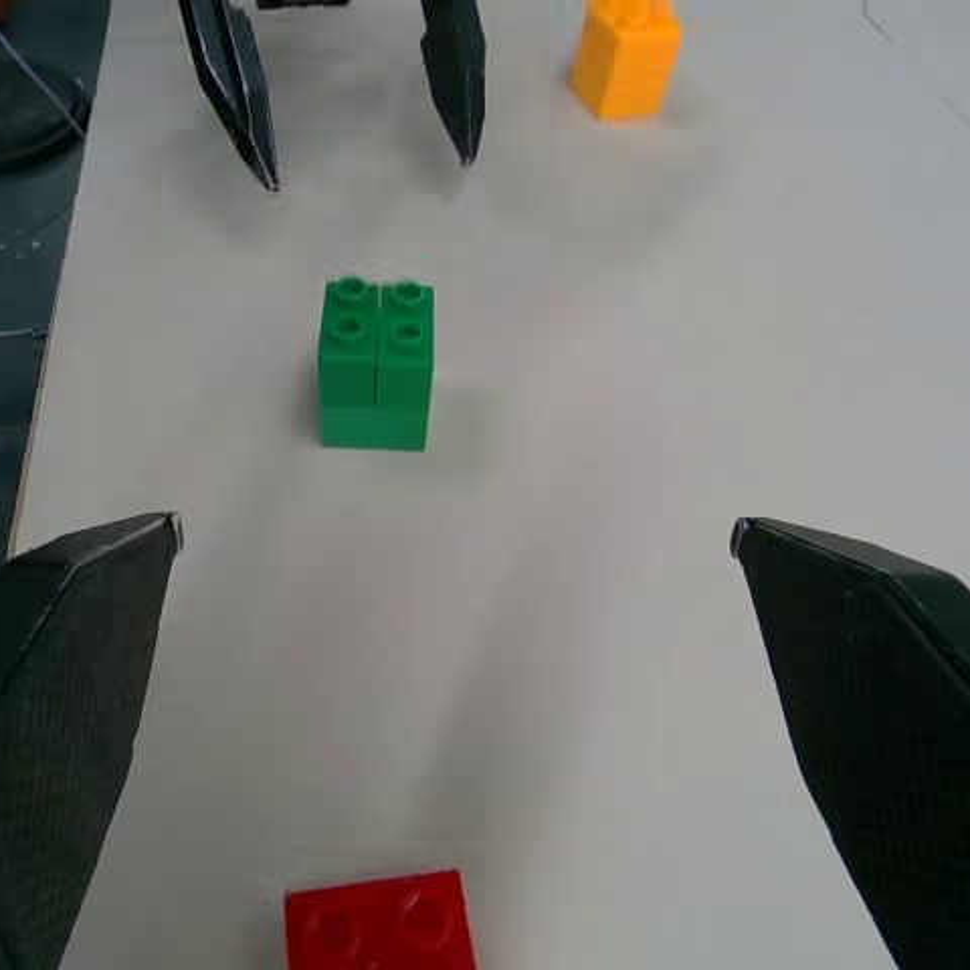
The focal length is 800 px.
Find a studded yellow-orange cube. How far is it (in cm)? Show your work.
Pixel: (629, 51)
Endpoints: (576, 60), (675, 60)
Span in the image = 675 - 576 = 99 px
Real span: about 4.0 cm
Depth = focal length * real span / span in the image = 800 * 4.0 / 99 = 32.3 cm
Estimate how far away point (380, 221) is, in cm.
28.9
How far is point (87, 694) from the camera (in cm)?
7.3
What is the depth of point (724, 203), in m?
0.303
